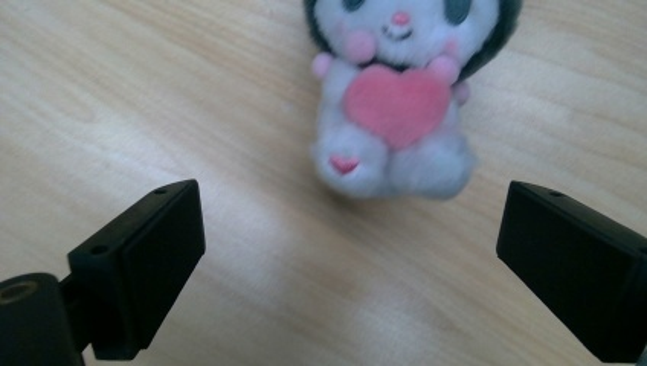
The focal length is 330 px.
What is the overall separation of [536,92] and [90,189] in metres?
0.20

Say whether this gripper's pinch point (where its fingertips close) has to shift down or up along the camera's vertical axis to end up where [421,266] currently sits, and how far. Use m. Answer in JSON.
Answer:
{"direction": "down", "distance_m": 0.032}

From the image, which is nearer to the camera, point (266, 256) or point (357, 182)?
point (357, 182)

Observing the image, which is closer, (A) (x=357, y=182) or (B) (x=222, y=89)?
(A) (x=357, y=182)

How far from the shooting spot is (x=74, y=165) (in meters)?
0.15

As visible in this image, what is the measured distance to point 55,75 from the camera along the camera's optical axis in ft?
0.48

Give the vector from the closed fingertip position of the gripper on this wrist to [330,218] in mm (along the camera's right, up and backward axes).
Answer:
(-5, -10, -39)

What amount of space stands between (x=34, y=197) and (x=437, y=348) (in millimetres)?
201

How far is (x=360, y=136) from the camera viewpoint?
0.10 meters

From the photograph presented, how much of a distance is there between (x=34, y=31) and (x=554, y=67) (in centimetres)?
22.9

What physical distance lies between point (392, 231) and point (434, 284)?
0.03 meters

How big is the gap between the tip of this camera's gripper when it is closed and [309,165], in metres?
0.04

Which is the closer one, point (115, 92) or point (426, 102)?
point (426, 102)

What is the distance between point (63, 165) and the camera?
150mm

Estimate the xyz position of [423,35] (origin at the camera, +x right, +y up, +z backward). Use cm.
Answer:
(2.9, 4.2, -9.5)

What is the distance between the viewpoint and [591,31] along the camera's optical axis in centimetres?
14.3

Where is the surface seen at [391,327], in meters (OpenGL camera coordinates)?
(0.032, -0.068, -0.156)

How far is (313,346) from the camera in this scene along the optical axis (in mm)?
157

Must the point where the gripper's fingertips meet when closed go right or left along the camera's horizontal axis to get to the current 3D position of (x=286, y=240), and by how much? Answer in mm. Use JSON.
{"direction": "left", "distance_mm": 26}

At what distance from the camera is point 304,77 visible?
5.72 inches

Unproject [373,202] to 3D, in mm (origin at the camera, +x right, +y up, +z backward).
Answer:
(23, -9, -150)

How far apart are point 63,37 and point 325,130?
132 mm

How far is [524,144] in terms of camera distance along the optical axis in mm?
147

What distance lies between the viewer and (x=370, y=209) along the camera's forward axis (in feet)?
0.49

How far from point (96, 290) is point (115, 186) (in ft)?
0.35
